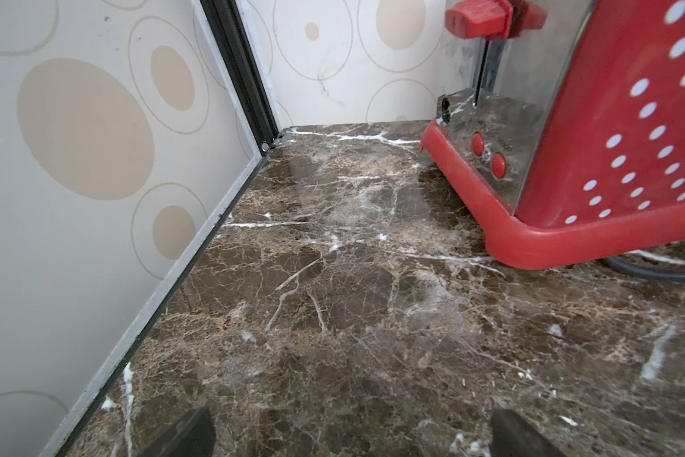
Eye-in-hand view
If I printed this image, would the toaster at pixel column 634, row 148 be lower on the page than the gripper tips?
no
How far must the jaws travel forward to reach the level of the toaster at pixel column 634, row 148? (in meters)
about 0.088 meters
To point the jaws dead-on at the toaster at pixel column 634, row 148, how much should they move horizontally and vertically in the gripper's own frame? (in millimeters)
141 millimeters to the right; 69 millimeters up
